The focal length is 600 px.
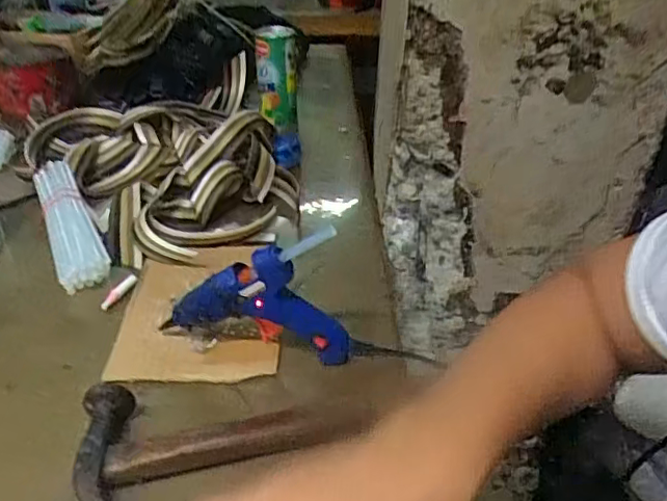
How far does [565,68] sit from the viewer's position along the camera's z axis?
0.447 meters

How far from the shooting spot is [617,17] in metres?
0.422

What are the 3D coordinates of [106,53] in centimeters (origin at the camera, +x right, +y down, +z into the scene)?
(-32.8, -28.4, 87.2)

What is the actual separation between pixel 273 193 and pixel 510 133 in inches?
11.63

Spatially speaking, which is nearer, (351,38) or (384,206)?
(384,206)

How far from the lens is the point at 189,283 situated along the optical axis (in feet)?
1.736

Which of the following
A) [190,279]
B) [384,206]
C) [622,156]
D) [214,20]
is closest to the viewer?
[622,156]

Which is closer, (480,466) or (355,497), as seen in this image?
(355,497)

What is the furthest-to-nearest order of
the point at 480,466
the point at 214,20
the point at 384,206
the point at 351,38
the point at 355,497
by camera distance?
1. the point at 351,38
2. the point at 214,20
3. the point at 384,206
4. the point at 480,466
5. the point at 355,497

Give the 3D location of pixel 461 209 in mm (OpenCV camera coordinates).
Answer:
(110, -35, 516)

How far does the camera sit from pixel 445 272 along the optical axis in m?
0.569

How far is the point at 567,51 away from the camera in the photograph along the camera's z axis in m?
0.440

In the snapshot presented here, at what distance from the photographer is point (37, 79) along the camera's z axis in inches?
32.44

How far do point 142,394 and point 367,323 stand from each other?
0.187 m

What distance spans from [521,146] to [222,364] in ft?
0.948

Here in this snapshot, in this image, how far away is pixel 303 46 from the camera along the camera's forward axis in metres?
1.134

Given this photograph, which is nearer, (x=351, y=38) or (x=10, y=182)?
(x=10, y=182)

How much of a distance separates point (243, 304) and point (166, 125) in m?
0.359

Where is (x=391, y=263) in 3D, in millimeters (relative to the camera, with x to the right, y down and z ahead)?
(60, 14, 632)

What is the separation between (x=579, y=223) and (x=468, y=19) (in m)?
0.210

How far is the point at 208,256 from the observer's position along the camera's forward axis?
564mm

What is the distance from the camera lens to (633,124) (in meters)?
0.470

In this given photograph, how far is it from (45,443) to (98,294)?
0.512ft
